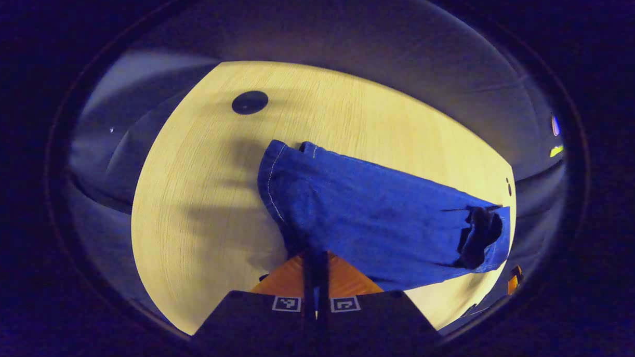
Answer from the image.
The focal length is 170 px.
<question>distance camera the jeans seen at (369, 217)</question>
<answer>It's 17.5 cm away.</answer>
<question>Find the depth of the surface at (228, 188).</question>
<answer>Approximately 17.7 cm.</answer>
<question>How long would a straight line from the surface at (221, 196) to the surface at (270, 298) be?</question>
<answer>That's roughly 15.2 cm.</answer>
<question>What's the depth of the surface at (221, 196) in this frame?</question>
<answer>Looks like 17.3 cm.</answer>
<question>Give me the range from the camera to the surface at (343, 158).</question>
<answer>Its depth is about 19.3 cm.</answer>
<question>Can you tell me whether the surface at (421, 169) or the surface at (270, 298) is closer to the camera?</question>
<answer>Going with the surface at (270, 298).</answer>
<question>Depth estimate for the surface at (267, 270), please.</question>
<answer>About 15.4 cm from the camera.</answer>
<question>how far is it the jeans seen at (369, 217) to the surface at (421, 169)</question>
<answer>I get 12.2 cm.</answer>
